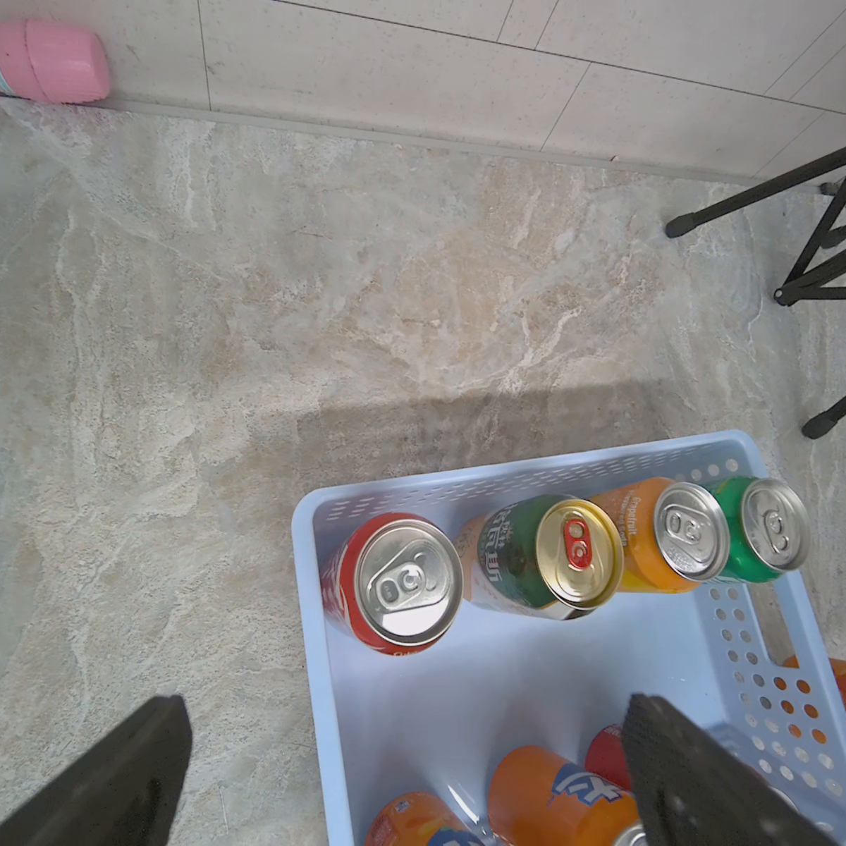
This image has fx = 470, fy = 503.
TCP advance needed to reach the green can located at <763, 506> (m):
0.181
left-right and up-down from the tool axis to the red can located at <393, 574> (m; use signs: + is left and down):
[0.007, 0.060]
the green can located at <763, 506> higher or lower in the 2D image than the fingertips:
higher
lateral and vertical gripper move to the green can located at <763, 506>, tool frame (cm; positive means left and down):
[-21.9, 7.5]
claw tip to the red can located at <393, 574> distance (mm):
122
